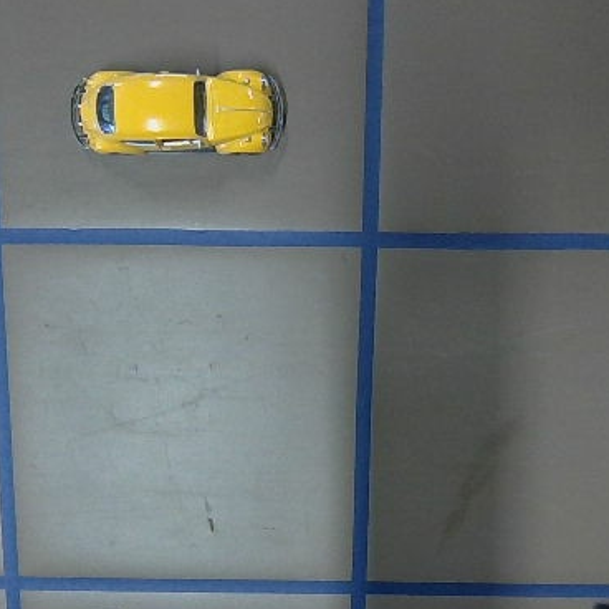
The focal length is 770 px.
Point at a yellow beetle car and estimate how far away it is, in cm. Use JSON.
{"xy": [124, 111], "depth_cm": 43.9}
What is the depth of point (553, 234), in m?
0.486
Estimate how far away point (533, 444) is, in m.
0.512
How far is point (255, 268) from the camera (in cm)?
49.3
